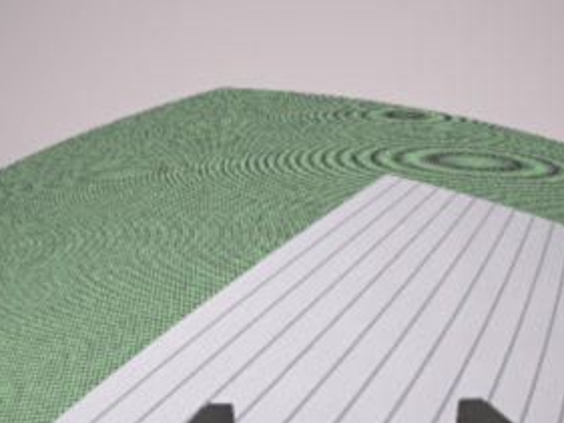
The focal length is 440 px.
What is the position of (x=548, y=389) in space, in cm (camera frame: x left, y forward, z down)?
(-32.2, 42.6, 19.9)

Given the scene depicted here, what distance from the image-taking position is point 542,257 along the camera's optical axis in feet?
2.268

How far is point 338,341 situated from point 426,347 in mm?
113

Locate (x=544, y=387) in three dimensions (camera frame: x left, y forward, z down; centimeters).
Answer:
(-31.8, 42.9, 19.8)

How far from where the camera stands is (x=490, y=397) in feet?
1.400

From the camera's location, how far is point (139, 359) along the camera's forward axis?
52.2 centimetres

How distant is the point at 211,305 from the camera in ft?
2.020

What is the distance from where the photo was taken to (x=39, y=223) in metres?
2.522

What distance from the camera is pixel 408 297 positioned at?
1.987 ft

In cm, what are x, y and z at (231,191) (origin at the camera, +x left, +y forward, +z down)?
(29.9, 263.4, -12.4)

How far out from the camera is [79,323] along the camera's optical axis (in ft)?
5.213

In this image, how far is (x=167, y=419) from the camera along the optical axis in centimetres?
43.2

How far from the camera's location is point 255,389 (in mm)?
467
